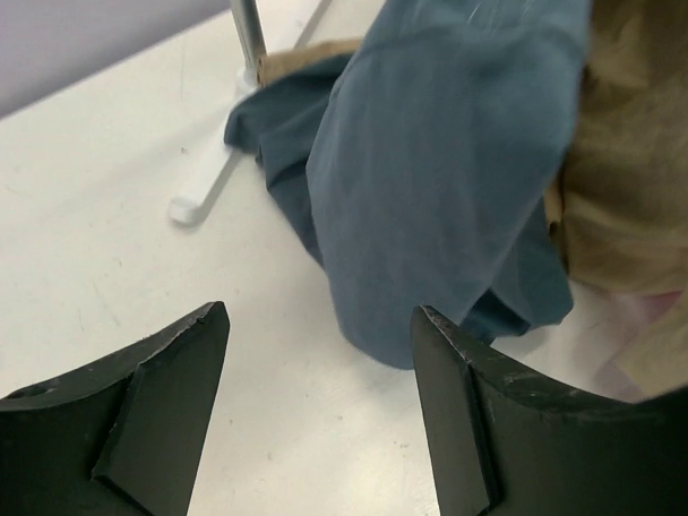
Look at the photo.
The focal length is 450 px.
The point at <70, 295> is how far from the camera, in mm? Number only. 433
The point at <300, 185> is how far from the camera, in mm? Number only. 432
The point at <104, 66> is how far from the camera, in mm? Number only. 556
The point at <309, 263> is how far from the camera, in mm? Number only. 429
The point at <158, 490> is how far from the camera, in mm? Number only. 93
The point at <358, 6> is how far from the camera, in mm? Number only. 553
Give me the depth of the point at <251, 71>. Use mm. Number only. 471
